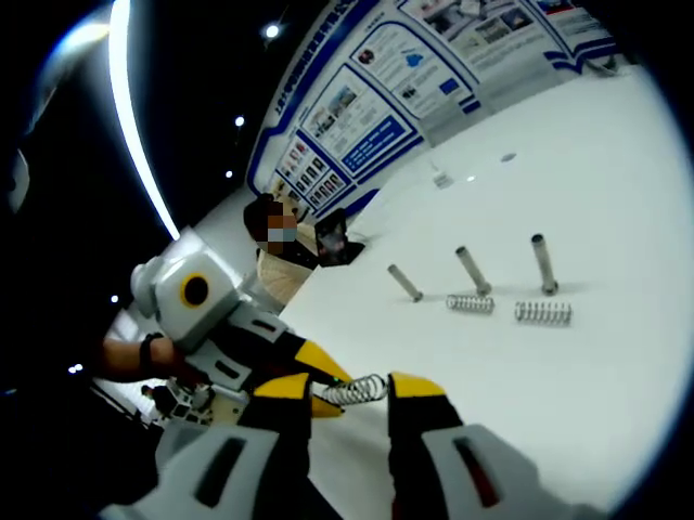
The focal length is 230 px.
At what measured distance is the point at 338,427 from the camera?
0.671 feet

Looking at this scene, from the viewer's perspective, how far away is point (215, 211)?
4.059 metres

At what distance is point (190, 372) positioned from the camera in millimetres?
167

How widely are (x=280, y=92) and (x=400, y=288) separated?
318.7 centimetres

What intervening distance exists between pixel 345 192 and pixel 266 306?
2428 mm

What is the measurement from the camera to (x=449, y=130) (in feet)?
4.930

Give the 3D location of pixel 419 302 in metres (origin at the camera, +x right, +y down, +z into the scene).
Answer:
(0.086, 0.043, 0.274)

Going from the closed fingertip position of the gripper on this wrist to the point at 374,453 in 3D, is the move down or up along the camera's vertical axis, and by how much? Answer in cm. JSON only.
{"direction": "down", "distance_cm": 10.2}

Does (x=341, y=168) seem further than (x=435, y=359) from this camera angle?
Yes

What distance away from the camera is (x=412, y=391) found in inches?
3.17

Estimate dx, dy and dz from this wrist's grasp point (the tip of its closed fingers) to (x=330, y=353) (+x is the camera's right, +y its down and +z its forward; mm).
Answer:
(-36, 71, 211)

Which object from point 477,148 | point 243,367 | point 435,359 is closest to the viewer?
point 243,367

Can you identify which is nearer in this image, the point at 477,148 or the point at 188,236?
the point at 477,148

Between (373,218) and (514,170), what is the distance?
507 mm

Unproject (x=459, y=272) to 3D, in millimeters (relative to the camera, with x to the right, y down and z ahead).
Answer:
(132, 5, 256)

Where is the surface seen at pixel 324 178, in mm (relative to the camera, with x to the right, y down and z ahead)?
(-381, -1337, 3162)

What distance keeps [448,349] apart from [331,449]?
16.0cm

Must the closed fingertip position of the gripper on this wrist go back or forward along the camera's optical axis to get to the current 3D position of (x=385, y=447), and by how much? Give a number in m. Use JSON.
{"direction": "forward", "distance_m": 0.024}

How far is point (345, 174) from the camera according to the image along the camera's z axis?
2924mm

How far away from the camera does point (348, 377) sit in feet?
0.455

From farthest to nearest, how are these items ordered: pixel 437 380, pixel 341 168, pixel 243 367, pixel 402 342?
pixel 341 168 → pixel 402 342 → pixel 437 380 → pixel 243 367

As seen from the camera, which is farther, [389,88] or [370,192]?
[370,192]

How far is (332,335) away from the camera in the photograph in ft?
1.238

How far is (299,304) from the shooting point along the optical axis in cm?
64.7

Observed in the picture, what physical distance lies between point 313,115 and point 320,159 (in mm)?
687

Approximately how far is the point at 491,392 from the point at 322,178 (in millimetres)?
3416

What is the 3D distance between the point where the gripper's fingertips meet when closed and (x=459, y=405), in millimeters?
92
